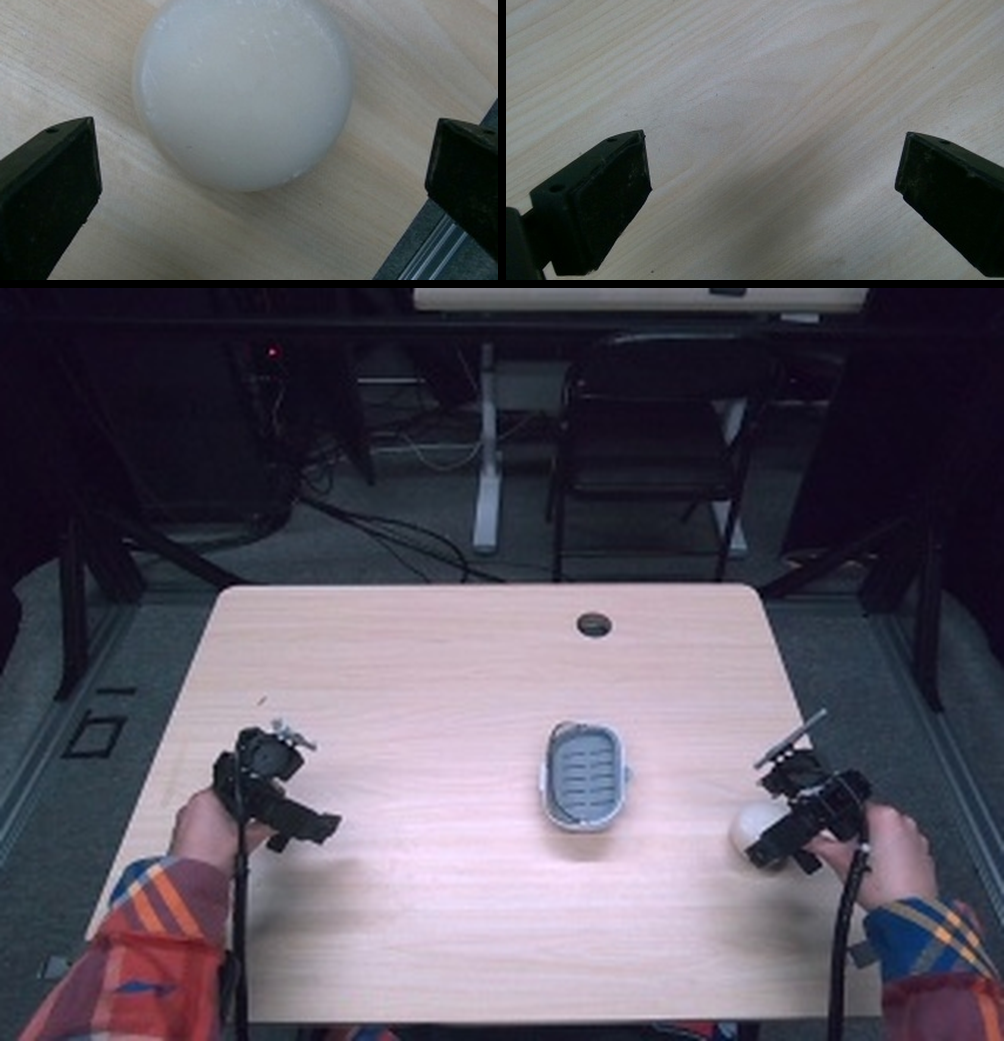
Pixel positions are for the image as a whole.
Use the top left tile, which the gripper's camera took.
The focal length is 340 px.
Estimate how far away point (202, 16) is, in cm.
9.3
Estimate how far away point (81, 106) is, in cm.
12.7
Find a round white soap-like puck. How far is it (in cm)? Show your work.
Position in the image: (245, 80)
Edges: (168, 1), (323, 156)
Size in pixels = sqrt((323 - 168)^2 + (156 - 1)^2) = 219 px
Physical size: about 6.4 cm
Depth = focal length * physical size / size in pixels = 340 * 6.4 / 219 = 9.9 cm
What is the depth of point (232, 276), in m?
0.142
